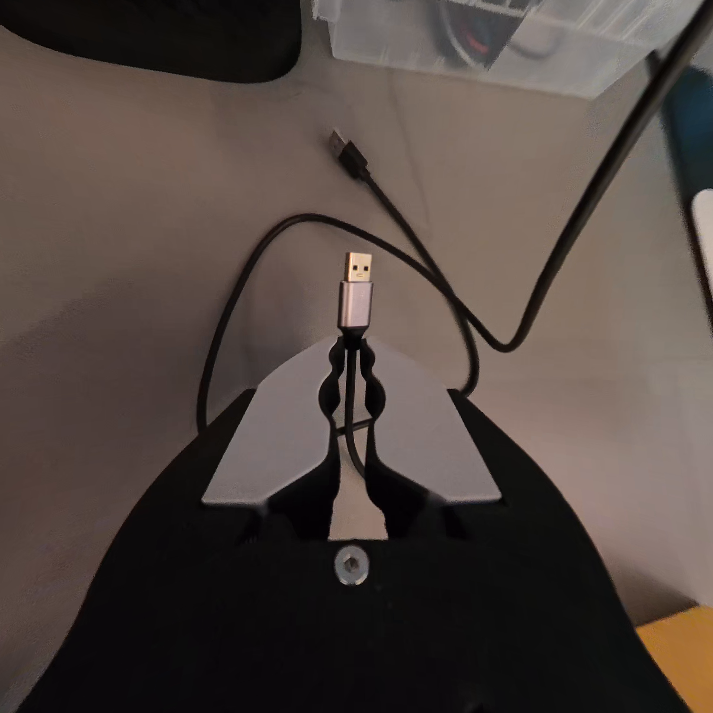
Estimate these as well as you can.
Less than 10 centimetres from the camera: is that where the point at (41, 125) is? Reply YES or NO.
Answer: NO
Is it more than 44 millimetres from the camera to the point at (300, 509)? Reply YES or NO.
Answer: YES
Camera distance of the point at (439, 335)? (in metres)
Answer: Depth: 0.218 metres.
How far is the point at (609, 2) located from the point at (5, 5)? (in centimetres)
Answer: Just about 37.5 centimetres.
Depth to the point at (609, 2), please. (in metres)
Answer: About 0.209 metres.
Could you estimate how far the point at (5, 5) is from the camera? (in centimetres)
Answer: Roughly 16.3 centimetres from the viewpoint.
